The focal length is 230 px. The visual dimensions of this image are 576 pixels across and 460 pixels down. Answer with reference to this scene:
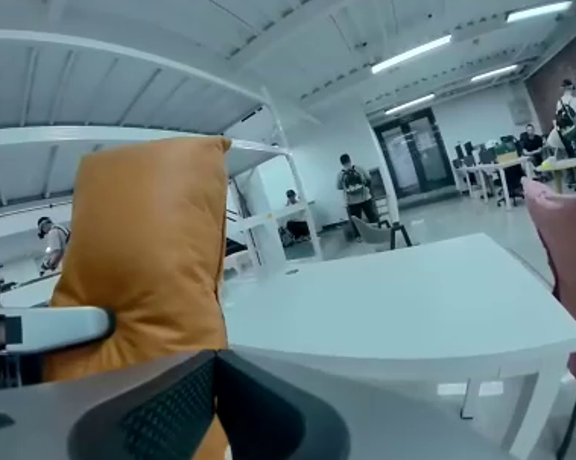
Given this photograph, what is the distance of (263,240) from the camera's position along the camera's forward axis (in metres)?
2.054

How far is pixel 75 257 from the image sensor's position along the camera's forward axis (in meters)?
0.128

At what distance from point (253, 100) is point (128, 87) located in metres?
0.916

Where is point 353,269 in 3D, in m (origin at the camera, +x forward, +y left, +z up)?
(0.797, -0.226, -0.133)

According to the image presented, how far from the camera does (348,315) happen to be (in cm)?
49.9

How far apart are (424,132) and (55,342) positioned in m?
7.036

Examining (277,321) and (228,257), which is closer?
(277,321)

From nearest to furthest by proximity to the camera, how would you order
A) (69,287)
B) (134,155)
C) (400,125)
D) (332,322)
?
(69,287) → (134,155) → (332,322) → (400,125)

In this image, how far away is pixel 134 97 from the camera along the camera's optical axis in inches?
37.52

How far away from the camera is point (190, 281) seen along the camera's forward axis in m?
0.161

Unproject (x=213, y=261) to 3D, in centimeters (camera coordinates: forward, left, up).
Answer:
(19.1, 6.4, -2.8)

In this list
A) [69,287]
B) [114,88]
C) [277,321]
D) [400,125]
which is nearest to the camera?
[69,287]

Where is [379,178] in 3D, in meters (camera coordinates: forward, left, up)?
(4.890, -1.947, 1.077)

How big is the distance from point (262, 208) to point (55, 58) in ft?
5.753

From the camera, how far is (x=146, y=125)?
1.265 metres

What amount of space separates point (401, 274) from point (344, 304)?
20.6 cm

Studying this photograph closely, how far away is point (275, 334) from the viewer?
48.7 cm

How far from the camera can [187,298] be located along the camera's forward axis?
6.06 inches

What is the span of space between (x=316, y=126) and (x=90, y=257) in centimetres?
568.6

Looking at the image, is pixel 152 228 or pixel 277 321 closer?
pixel 152 228

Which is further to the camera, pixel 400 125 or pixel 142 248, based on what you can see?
pixel 400 125

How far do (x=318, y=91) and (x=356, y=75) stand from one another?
0.736 metres

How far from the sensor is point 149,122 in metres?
1.246
